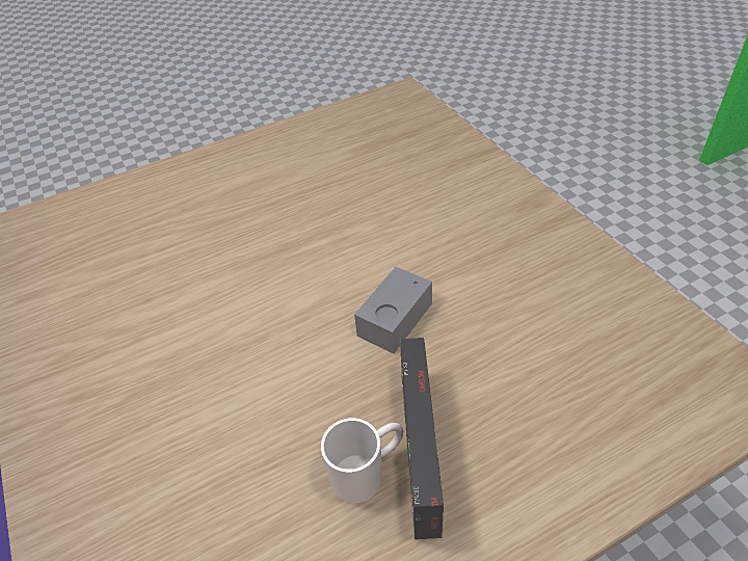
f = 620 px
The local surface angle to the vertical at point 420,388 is 90°.
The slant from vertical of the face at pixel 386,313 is 89°.
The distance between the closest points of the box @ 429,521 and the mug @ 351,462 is 4 mm.
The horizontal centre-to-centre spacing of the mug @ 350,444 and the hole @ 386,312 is 236 mm.
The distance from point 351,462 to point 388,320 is 213 mm.
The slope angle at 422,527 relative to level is 90°.
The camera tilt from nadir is 44°.
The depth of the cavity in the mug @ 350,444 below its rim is 83 mm.
